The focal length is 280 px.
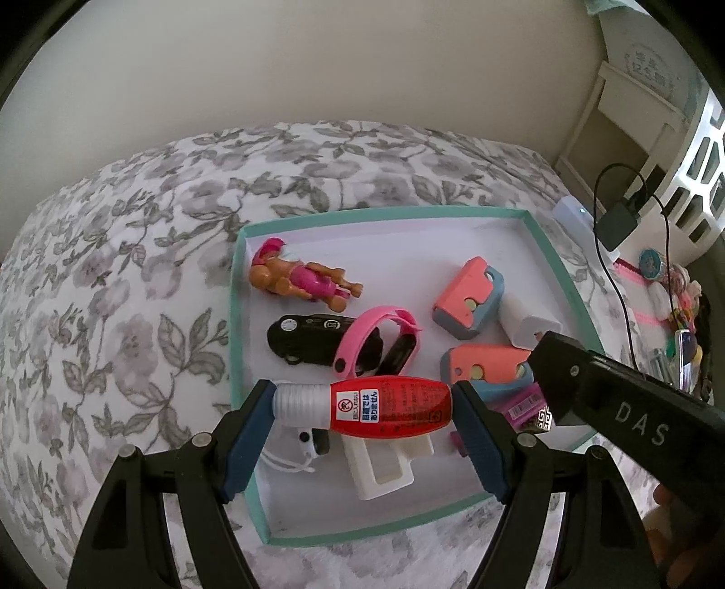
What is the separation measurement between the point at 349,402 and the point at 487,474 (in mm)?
57

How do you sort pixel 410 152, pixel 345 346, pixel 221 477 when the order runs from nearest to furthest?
1. pixel 221 477
2. pixel 345 346
3. pixel 410 152

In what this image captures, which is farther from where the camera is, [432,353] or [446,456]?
[432,353]

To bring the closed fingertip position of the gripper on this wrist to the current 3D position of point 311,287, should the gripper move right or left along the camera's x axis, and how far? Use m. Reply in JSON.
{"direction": "left", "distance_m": 0.032}

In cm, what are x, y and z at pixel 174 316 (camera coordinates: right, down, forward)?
(-15.8, 0.4, 19.7)

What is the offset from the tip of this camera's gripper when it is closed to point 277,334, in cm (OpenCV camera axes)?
(-5.2, -2.1, 3.5)

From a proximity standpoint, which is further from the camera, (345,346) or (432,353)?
(432,353)

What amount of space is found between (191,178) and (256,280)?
0.241 m

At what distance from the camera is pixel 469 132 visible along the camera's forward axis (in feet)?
1.378

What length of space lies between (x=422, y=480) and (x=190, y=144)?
1.730ft

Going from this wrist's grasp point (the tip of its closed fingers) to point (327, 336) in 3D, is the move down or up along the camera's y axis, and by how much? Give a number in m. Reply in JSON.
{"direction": "up", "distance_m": 0.020}

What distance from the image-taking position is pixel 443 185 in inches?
11.10

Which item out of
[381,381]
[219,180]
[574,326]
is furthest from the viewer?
[219,180]

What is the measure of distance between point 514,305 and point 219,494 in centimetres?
20.4

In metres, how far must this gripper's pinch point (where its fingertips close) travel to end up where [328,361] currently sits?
0.053

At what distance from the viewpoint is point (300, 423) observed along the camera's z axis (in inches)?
4.00

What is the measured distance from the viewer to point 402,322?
0.579 feet

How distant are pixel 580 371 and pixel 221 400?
0.211 meters

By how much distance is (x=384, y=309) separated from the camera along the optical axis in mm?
164

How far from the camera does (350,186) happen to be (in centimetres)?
27.0

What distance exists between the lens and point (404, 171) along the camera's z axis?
0.996 feet

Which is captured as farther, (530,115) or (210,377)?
(530,115)

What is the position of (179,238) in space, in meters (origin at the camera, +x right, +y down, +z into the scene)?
(-0.188, -0.075, 0.235)

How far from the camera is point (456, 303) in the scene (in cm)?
19.5

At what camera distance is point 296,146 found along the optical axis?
319mm

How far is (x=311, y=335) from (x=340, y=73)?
1.409 ft

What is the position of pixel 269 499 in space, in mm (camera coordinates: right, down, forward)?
(-58, 119, 140)
